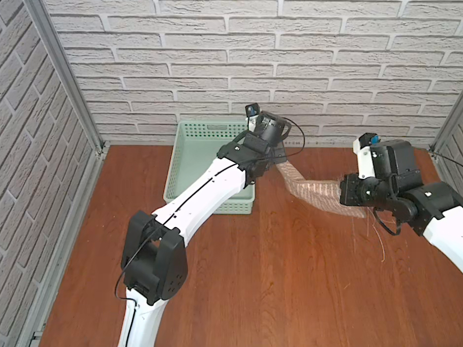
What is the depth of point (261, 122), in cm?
70.4
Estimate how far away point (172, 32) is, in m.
0.95
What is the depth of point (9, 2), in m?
0.81
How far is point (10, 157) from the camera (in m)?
0.81
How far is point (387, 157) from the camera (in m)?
0.60
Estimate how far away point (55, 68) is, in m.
1.00
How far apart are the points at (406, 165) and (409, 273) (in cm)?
47.2
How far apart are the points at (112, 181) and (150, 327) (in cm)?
64.3
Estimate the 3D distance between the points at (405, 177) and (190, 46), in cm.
68.5
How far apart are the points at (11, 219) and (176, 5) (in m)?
0.65
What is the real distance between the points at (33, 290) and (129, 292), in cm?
51.0
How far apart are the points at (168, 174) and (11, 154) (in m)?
0.39
